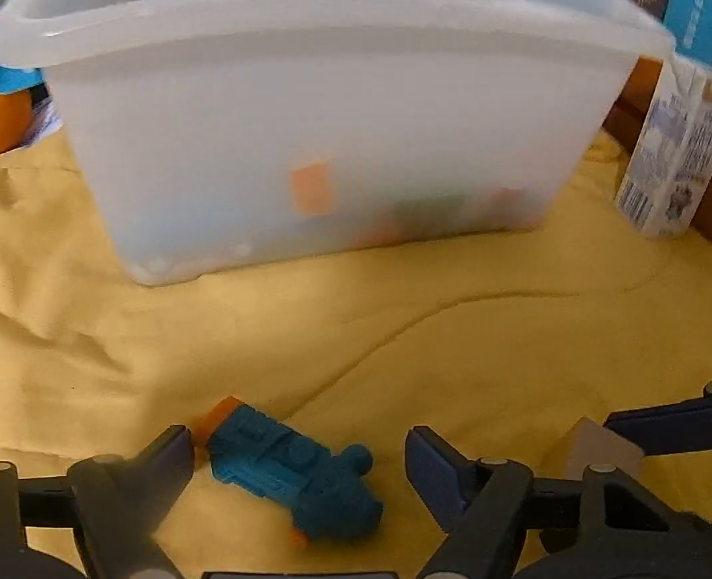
**Question:** Looking at this photo, what's the depth of the surface at <407, 543>? I need it in centimeters. Answer in JSON.
**Answer:** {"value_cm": 14.3}

**Question:** What's the distance to the surface at <567, 355> from the camera position? I need it in centimeters. Answer in JSON.
**Answer:** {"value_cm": 20.6}

**Question:** what is distance of the surface at <578, 505> to the camera
I need it in centimeters. Answer in JSON.
**Answer:** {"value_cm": 8.7}

**Question:** Find the distance between the surface at <23, 385> and the camera. I need it in centimeters. Answer in JSON.
**Answer:** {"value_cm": 15.5}

**Question:** What distance separates the surface at <166, 317> from the camera? I need it in centimeters. Answer in JSON.
**Answer:** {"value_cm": 20.1}

